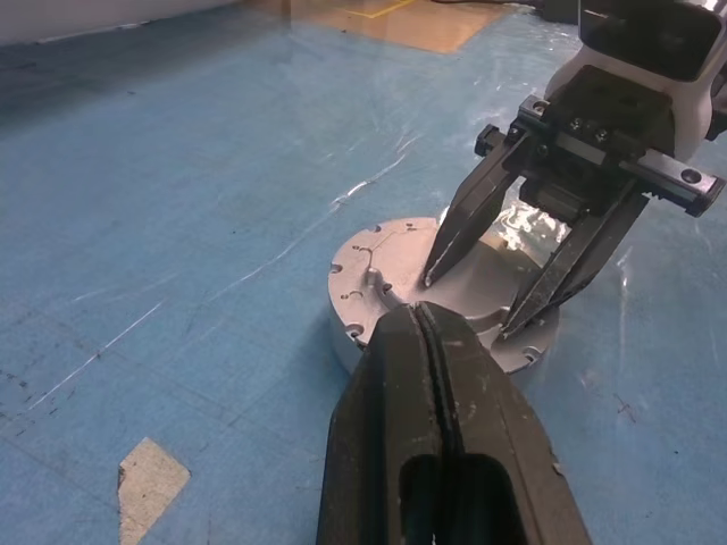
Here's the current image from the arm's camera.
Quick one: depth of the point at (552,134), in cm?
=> about 17.0 cm
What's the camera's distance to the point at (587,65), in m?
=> about 0.170 m
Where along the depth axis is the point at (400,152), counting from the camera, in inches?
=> about 13.8 in
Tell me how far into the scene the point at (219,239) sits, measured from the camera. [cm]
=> about 25.3 cm
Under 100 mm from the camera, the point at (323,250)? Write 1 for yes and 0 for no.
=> 0
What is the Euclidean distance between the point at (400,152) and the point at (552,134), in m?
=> about 0.192 m
